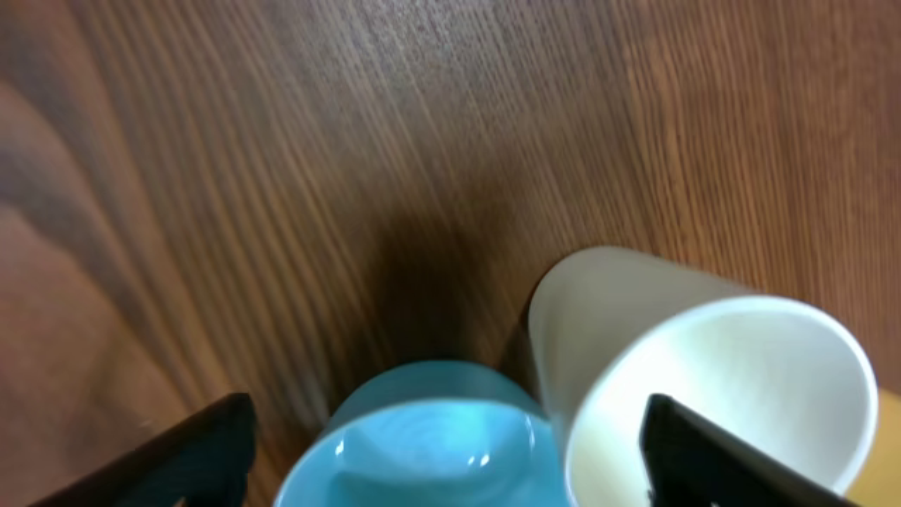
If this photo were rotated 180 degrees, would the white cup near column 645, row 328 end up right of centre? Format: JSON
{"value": "no"}
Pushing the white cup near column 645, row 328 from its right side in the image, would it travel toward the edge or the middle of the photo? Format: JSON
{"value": "the middle"}
